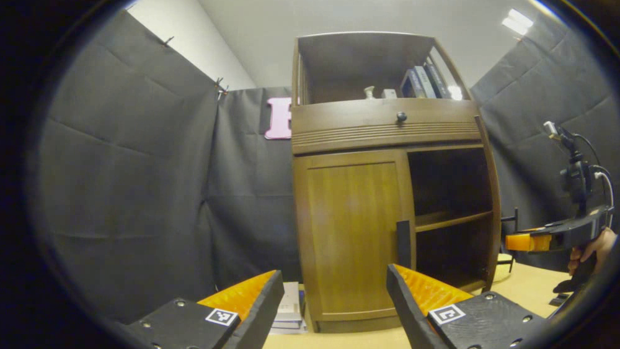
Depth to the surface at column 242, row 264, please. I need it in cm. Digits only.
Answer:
86.8
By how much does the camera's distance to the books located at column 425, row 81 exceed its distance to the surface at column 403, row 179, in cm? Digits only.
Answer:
12.4
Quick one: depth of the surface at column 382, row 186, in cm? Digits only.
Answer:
42.4
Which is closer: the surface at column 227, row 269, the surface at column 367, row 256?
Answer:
surface at column 367, row 256
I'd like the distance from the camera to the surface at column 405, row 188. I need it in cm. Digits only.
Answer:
41.2
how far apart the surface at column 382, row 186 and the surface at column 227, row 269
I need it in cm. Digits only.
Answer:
91.5
